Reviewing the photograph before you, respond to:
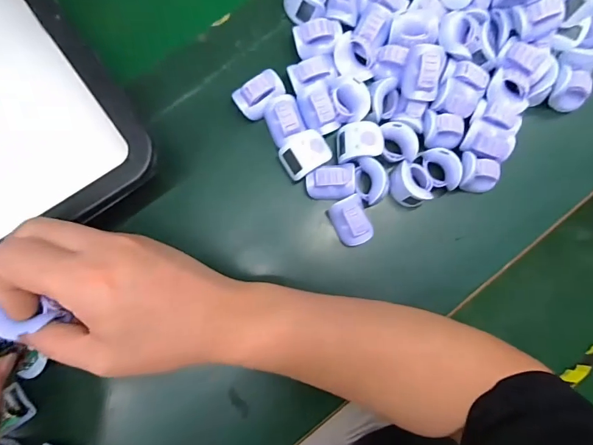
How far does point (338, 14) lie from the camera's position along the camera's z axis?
34.4 cm

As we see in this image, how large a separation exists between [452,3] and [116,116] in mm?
284

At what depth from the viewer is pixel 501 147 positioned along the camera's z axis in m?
0.32

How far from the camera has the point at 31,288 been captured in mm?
211

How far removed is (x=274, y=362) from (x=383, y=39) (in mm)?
283

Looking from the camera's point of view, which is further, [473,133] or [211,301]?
[473,133]

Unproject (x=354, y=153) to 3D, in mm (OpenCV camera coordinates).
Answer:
(49, -57, 322)

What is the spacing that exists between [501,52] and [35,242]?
0.38 meters

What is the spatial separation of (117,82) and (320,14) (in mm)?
178

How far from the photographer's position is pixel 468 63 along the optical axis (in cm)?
32.9

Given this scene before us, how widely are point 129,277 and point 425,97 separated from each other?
260 millimetres

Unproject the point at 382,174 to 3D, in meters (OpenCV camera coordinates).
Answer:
(0.072, -0.040, 0.319)

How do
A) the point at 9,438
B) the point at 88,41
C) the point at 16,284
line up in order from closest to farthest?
1. the point at 16,284
2. the point at 88,41
3. the point at 9,438

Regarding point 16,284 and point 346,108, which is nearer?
point 16,284

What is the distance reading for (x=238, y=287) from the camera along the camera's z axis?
0.836 ft

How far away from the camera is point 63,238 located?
22.1 centimetres

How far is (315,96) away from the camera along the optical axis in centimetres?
32.5

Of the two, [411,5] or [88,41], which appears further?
[411,5]

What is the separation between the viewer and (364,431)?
0.41m

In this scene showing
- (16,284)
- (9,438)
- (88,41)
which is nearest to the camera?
(16,284)

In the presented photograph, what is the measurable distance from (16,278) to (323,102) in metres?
0.24

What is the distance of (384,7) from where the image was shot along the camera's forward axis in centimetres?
33.7

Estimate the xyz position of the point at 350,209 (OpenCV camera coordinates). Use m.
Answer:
(0.045, -0.010, 0.316)
